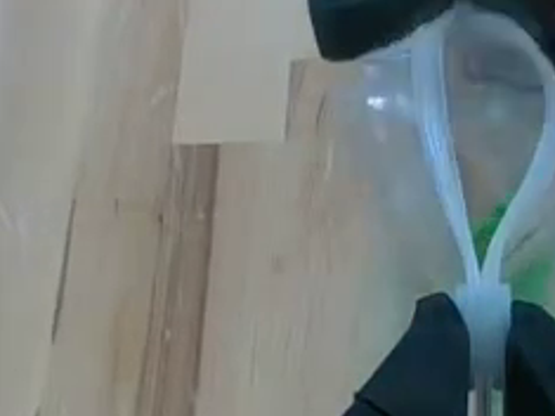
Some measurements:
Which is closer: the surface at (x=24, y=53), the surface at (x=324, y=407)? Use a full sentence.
Of the surface at (x=324, y=407) and the surface at (x=24, y=53), the one nearer the lens is the surface at (x=324, y=407).
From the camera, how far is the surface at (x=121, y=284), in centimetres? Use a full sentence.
The z-distance from the camera to the surface at (x=121, y=284) is 29 centimetres.
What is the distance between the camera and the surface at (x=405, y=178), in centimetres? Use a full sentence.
The surface at (x=405, y=178) is at a depth of 26 centimetres.
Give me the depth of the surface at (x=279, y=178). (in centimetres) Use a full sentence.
In this image, the depth of the surface at (x=279, y=178) is roughly 28 centimetres.
